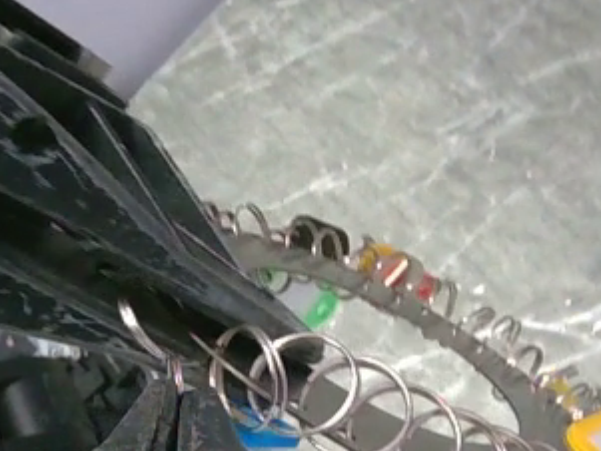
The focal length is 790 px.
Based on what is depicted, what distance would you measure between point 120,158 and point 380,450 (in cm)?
8.7

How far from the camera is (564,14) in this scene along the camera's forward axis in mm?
490

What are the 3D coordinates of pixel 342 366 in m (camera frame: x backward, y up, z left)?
(-0.168, -0.030, -0.009)

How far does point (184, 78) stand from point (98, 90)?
0.446 metres

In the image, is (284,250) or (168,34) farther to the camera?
(168,34)

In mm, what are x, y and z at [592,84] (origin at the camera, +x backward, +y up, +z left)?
(-470, 78, -163)

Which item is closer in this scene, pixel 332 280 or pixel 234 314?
pixel 234 314

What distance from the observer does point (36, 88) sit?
0.167m

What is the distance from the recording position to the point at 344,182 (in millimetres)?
532

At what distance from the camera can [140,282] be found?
167mm

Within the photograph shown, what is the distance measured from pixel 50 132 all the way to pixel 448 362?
14.08 inches

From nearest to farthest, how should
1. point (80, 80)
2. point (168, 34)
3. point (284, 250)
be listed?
point (80, 80)
point (284, 250)
point (168, 34)

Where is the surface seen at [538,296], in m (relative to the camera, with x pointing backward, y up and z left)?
(-0.450, -0.040, -0.131)

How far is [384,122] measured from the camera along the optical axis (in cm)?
53.0

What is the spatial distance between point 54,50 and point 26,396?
29.7cm

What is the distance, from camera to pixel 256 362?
0.171 meters

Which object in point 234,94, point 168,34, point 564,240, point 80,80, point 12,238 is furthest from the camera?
point 168,34

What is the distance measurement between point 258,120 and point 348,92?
7.1cm

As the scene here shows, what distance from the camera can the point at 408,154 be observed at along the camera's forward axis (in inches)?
20.23

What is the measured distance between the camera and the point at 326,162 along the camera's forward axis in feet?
1.779

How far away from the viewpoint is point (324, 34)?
1.881 feet

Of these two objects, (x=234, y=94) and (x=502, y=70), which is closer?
(x=502, y=70)

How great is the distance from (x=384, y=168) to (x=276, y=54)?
5.23 inches
